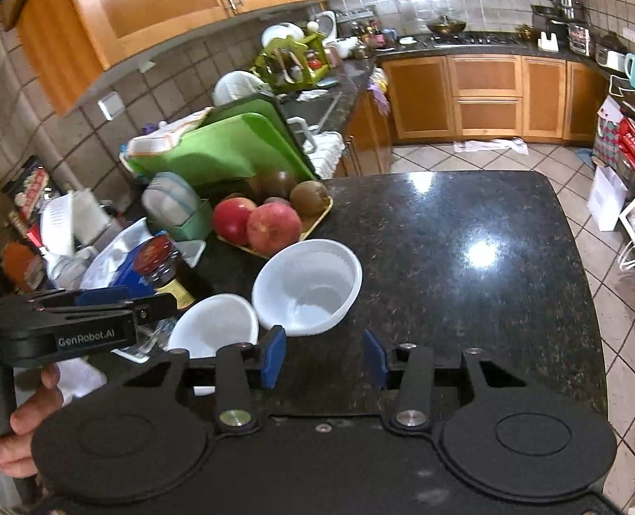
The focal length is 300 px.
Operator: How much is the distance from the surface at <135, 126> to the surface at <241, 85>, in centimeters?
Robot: 45.3 cm.
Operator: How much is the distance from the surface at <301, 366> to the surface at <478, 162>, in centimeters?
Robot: 223.5 cm.
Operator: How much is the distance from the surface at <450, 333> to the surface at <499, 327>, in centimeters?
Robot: 5.6 cm.
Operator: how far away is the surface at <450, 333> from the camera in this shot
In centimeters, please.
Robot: 29.3 cm.
